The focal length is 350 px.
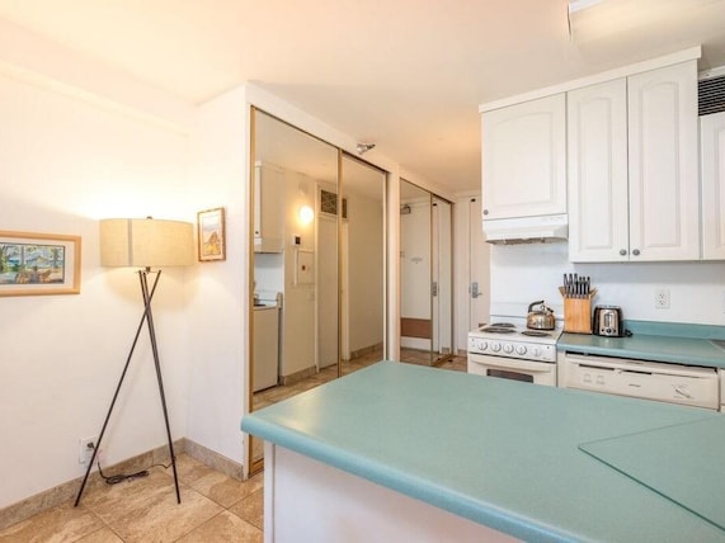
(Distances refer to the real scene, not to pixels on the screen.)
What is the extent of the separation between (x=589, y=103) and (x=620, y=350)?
4.97 ft

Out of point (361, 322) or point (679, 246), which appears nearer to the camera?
point (679, 246)

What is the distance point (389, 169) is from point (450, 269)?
6.54 ft

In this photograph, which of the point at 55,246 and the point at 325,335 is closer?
the point at 55,246

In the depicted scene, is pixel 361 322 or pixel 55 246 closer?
pixel 55 246

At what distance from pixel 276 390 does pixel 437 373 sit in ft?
5.17

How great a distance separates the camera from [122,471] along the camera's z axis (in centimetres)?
227

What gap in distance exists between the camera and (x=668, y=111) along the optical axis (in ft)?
6.19

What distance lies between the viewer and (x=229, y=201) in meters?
2.32

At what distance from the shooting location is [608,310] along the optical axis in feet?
7.03

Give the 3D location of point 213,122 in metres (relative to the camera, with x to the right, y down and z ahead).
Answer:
(-1.02, -1.03, 2.44)

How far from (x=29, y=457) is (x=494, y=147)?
334 centimetres

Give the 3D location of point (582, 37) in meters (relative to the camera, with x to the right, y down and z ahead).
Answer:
(1.11, -1.18, 1.70)

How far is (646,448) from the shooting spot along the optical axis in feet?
2.37

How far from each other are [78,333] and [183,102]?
1.65m

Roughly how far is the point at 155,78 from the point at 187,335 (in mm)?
1725

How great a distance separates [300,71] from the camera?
2150 millimetres

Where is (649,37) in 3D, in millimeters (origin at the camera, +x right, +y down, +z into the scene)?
(1489, -1213, 1728)

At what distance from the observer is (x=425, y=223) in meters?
4.73

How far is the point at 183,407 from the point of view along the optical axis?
8.43ft

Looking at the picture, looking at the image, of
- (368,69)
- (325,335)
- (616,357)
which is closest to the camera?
(616,357)

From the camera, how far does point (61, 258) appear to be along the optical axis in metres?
2.05

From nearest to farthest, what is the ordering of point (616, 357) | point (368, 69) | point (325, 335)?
point (616, 357), point (368, 69), point (325, 335)
